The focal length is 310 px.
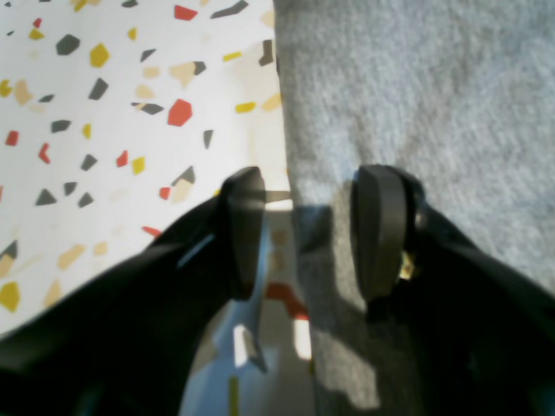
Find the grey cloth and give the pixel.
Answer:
(492, 115)

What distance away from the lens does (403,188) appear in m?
0.083

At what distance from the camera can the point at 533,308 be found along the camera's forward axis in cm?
5.1

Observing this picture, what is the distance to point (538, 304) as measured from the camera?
0.051m

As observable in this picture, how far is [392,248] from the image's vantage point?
0.262ft

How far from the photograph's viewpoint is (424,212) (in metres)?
0.080

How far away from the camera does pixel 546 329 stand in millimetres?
47
